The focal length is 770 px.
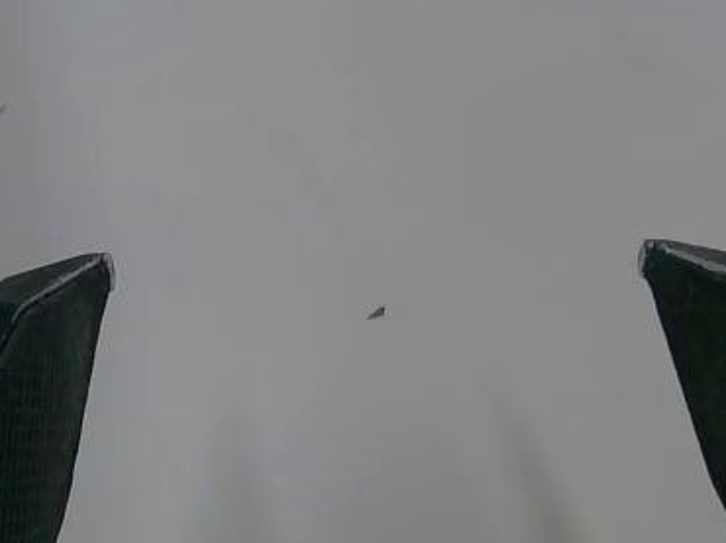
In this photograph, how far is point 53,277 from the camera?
8.7 cm

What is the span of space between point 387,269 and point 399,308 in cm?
1.4

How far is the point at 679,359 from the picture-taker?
0.10 metres

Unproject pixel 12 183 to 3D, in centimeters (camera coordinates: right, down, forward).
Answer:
(-12.1, -3.0, 25.7)

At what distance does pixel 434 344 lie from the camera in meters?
0.25

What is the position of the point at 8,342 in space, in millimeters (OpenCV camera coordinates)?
(-33, 7, 70)

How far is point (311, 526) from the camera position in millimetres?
219

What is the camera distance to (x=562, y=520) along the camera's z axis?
0.745 ft

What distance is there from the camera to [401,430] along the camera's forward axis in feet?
0.77

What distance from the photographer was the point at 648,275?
0.344 feet

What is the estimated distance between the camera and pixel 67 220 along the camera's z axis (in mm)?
253

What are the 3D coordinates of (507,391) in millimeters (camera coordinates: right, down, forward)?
(44, 36, 242)

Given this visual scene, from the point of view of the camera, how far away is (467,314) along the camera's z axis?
0.829ft
